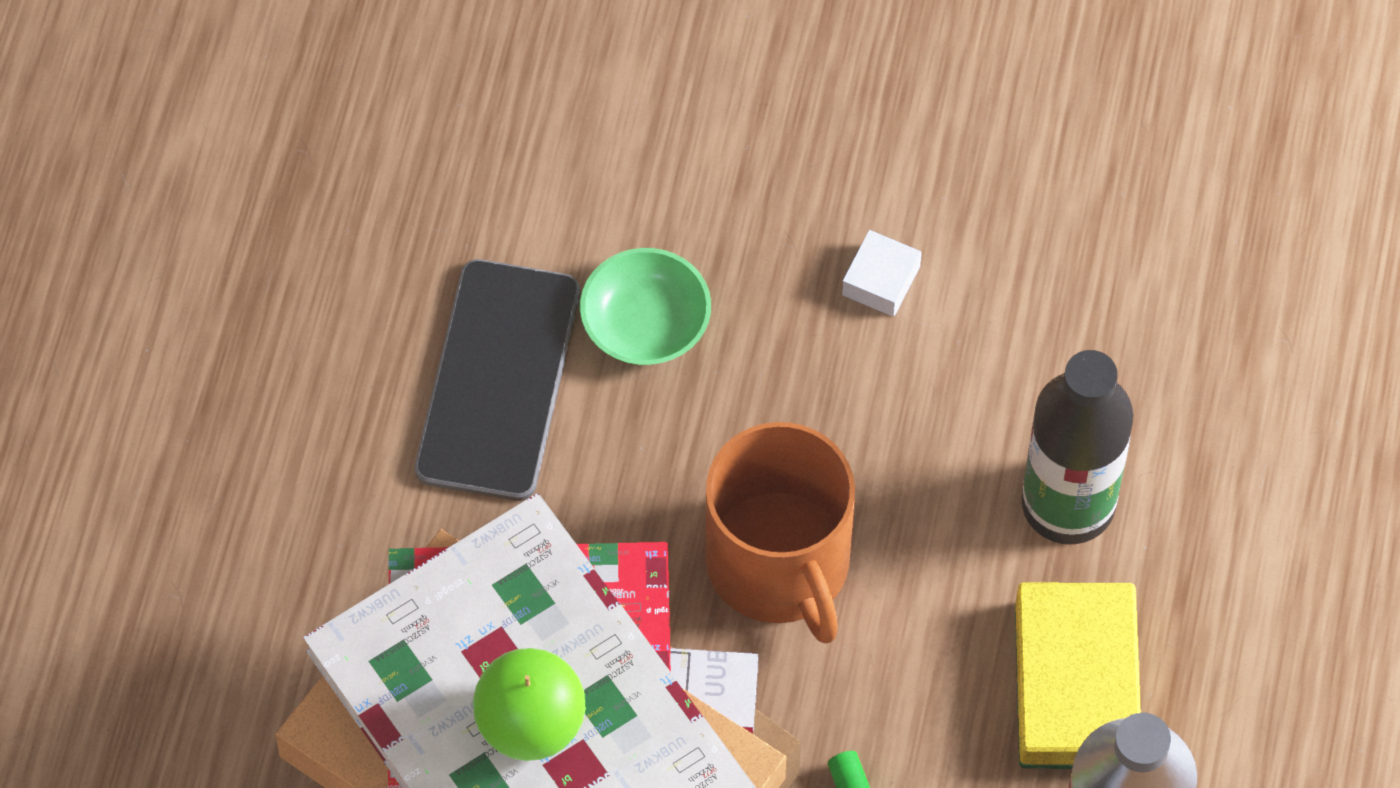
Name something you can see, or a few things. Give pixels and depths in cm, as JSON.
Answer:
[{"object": "block", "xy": [881, 273], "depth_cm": 290.0}, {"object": "bottle", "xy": [1077, 451], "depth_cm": 273.0}]

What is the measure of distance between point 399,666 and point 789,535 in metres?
0.299

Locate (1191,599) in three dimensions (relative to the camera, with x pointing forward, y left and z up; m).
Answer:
(2.827, -0.292, -0.122)

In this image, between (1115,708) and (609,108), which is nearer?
(1115,708)

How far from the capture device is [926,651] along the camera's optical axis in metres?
2.812

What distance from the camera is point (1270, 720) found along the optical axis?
2793mm

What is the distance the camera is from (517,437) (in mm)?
2863

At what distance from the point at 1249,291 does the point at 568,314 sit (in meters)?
0.418

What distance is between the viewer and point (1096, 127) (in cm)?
296.7

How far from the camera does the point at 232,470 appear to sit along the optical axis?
286.2 cm

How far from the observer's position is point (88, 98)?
297.3 cm

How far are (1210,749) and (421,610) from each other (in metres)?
0.479

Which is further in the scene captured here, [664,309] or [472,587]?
[664,309]

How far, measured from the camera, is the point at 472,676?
2646 millimetres

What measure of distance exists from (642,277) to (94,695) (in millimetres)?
422

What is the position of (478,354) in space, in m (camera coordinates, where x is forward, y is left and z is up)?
(2.887, 0.134, 0.024)

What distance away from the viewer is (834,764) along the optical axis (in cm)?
276.3
